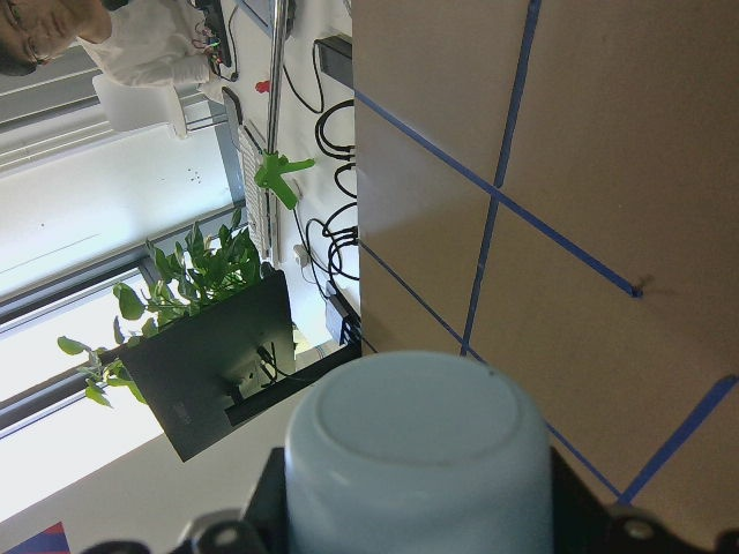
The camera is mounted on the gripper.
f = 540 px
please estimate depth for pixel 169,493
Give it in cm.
Seen from the camera, pixel 169,493 lies at a depth of 233.8 centimeters.

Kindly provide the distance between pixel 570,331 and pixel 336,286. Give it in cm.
The distance from pixel 570,331 to pixel 336,286 is 71.3 centimeters.

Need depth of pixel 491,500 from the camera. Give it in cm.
From the look of it, pixel 491,500 is 9.7 centimeters from the camera.

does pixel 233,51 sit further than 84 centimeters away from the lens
yes

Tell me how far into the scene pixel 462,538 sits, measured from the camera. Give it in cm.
In this image, the depth of pixel 462,538 is roughly 9.5 centimeters.

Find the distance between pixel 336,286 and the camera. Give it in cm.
Pixel 336,286 sits 116.5 centimeters from the camera.

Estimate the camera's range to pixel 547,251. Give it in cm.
The range from the camera to pixel 547,251 is 48.2 centimeters.

